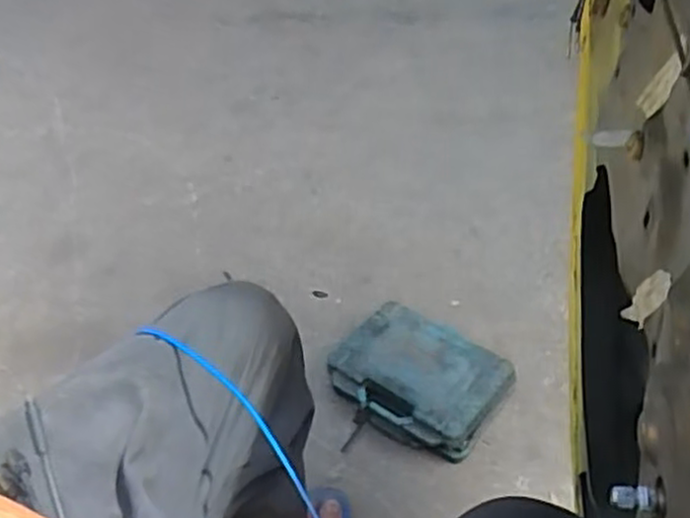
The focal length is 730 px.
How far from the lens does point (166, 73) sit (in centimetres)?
183.8

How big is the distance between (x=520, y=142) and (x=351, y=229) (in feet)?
1.496

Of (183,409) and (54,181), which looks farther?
(54,181)

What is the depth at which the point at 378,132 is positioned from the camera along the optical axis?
1557 millimetres

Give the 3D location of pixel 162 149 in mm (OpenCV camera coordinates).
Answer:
(-393, -235, 1578)

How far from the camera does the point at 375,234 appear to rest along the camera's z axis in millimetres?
1342

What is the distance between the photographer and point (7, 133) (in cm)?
173.5

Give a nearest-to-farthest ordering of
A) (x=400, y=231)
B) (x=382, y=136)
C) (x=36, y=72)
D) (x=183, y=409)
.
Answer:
(x=183, y=409) < (x=400, y=231) < (x=382, y=136) < (x=36, y=72)

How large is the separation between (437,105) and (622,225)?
116.7 centimetres

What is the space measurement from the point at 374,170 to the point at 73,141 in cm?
71.1

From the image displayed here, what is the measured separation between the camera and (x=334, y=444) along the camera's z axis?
1.077 meters

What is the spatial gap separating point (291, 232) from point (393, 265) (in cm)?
22.6

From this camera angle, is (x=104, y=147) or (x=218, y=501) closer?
(x=218, y=501)

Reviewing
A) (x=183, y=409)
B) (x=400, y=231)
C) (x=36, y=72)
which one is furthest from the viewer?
(x=36, y=72)

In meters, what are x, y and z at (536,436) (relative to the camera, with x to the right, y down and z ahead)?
(0.280, 0.259, 1.070)

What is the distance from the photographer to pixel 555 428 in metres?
1.072

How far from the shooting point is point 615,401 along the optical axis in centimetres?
76.6

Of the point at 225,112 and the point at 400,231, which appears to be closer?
the point at 400,231

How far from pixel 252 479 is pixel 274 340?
122 millimetres

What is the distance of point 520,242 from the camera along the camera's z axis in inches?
51.32

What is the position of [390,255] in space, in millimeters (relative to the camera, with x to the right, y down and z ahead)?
(80, -6, 1289)

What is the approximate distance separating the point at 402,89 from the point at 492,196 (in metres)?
0.377

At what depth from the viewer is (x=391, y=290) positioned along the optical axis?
125.5 cm
